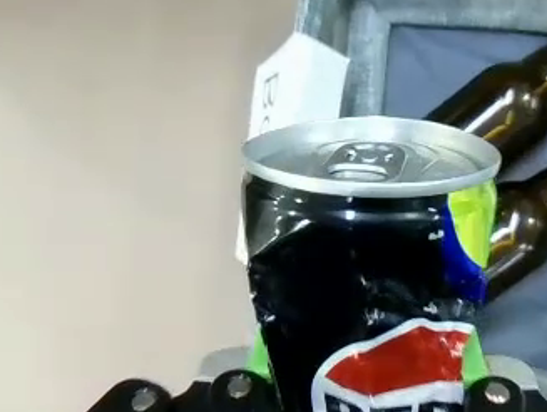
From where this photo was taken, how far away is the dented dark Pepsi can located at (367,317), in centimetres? 10.6 centimetres
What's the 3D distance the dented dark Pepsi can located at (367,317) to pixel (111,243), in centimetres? 36.1 centimetres
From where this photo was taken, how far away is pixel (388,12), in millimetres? 378 millimetres
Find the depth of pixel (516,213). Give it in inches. 12.2 inches
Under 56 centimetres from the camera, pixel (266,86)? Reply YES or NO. YES
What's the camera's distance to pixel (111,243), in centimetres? 44.0 centimetres
